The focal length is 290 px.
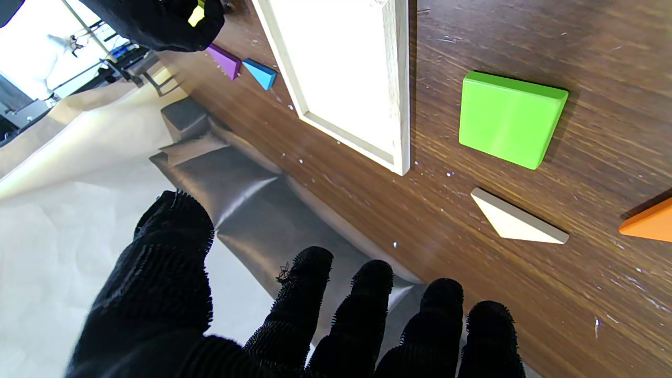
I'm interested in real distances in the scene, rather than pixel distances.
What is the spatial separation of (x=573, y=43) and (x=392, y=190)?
9.11 inches

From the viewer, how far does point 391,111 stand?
8.76 inches

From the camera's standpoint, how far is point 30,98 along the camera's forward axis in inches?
120.84

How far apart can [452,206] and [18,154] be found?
143.3 cm

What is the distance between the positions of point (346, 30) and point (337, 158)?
0.677 ft

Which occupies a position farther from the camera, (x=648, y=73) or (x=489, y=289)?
(x=489, y=289)

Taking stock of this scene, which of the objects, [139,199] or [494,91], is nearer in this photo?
[494,91]

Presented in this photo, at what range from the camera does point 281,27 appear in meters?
0.265

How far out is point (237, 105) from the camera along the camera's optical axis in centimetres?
60.8

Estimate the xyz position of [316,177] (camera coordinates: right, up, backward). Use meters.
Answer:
(-0.024, 0.045, -0.546)

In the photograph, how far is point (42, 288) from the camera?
0.700m

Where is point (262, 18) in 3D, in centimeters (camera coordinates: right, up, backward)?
(-6.1, 16.8, -26.1)

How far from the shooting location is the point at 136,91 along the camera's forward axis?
106.4cm

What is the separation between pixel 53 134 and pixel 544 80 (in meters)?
1.416

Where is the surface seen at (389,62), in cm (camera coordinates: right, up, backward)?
(4.0, 9.1, -18.9)

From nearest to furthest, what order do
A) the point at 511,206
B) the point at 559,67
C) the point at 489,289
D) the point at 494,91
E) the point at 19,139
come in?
the point at 559,67 < the point at 494,91 < the point at 511,206 < the point at 489,289 < the point at 19,139

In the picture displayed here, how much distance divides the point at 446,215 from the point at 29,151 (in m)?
1.388

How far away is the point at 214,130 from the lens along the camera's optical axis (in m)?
0.890

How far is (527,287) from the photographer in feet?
0.890

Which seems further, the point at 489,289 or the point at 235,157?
the point at 235,157

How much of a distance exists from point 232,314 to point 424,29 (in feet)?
1.888

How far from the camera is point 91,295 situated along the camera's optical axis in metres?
0.670

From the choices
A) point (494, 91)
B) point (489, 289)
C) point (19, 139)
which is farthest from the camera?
point (19, 139)
